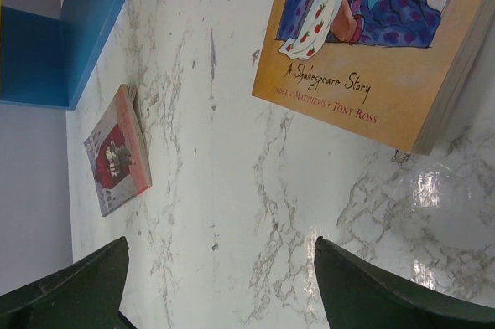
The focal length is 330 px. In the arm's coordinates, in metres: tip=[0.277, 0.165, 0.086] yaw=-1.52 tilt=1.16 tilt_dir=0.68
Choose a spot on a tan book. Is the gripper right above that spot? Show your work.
Tan book: pixel (361, 58)
Where the gripper would land: (323, 234)
Gap right in the image ~ 0.036 m
Gap up in the image ~ 0.086 m
Image right, in the arm's axes = (cos(yaw), sin(yaw)) = (cos(-1.52), sin(-1.52)) = (0.051, -0.999)
Image up, in the arm's axes = (-sin(yaw), cos(yaw)) = (0.999, 0.051)
Move = gap right * image right + gap up * image up = 0.036 * (0.051, -0.999) + 0.086 * (0.999, 0.051) = (0.088, -0.032) m
Goal = tip + move = (0.277, 0.165) + (0.088, -0.032) = (0.365, 0.133) m
Distance to move = sqrt(0.088**2 + (-0.032)**2) = 0.094 m
Lined up (within 0.02 m)? 0.094 >= 0.02, so no
